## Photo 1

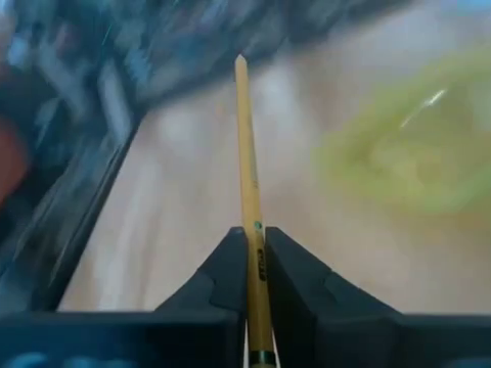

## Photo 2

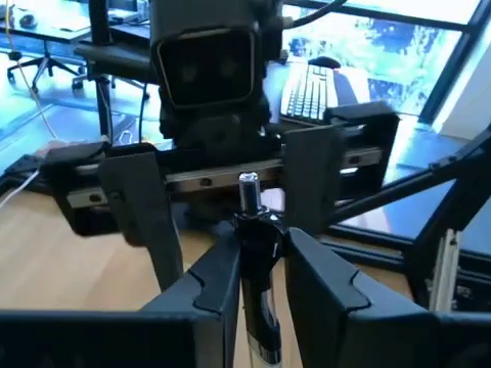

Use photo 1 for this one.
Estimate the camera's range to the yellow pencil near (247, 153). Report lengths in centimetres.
11.4 centimeters
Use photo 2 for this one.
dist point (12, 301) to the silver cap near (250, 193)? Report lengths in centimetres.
47.0 centimeters
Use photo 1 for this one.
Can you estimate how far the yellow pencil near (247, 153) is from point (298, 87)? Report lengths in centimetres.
35.5 centimeters
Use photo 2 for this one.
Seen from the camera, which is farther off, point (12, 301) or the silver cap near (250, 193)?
Point (12, 301)
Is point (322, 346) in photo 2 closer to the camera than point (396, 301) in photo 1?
Yes
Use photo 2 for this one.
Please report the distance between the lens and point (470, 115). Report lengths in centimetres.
314.6 centimeters
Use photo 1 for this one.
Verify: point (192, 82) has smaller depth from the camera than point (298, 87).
No
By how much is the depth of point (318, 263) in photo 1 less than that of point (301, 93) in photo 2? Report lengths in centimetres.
86.4 centimeters
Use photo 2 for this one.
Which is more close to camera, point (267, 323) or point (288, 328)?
Point (267, 323)
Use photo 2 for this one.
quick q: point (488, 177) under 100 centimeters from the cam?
Yes
